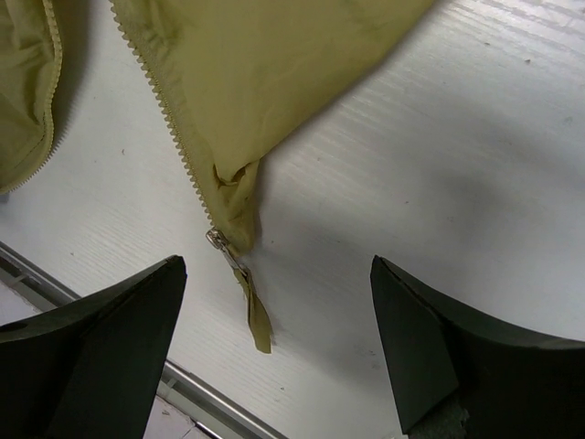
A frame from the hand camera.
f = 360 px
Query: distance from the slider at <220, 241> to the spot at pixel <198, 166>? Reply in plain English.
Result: The vector from the slider at <220, 241> to the spot at pixel <198, 166> has a length of 1.6 inches.
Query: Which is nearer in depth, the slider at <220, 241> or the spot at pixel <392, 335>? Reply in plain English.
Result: Between the spot at pixel <392, 335> and the slider at <220, 241>, the nearer to the camera turns out to be the spot at pixel <392, 335>.
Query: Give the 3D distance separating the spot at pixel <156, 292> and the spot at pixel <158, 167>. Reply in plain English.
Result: A string stretched from the spot at pixel <156, 292> to the spot at pixel <158, 167> would measure 3.6 inches.
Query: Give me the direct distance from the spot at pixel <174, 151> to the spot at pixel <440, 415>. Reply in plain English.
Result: The spot at pixel <440, 415> lies at a distance from the spot at pixel <174, 151> of about 6.3 inches.
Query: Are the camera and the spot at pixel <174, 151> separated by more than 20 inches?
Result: No.
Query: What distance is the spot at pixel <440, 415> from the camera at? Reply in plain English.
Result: The spot at pixel <440, 415> sits 3.2 inches from the camera.
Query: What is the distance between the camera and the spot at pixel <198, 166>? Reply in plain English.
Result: The camera's distance to the spot at pixel <198, 166> comes out to 6.9 inches.
